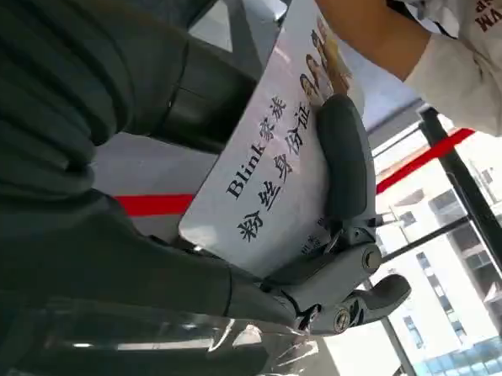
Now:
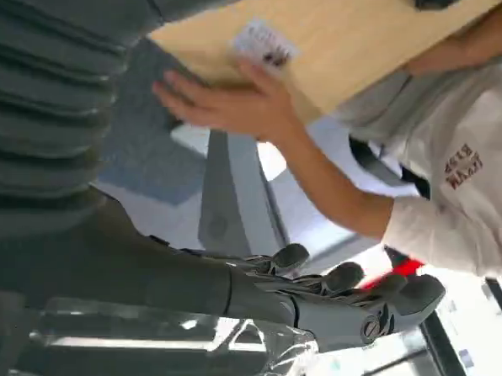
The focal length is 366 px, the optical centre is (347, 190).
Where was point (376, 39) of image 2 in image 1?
out of view
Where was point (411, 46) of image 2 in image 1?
out of view
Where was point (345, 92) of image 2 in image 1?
out of view
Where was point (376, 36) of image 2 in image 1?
out of view
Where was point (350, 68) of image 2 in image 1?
out of view
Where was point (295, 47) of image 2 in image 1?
out of view
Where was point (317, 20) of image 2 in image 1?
out of view
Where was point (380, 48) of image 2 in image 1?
out of view
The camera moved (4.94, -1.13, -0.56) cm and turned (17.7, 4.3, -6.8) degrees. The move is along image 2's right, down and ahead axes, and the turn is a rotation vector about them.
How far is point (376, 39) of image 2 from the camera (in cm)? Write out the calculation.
Match in image 1: out of view, so can't triangulate
Depth by eye ≈ 53.6 cm
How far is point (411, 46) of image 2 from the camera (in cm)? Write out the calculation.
Match in image 1: out of view, so can't triangulate
Depth by eye ≈ 57.1 cm
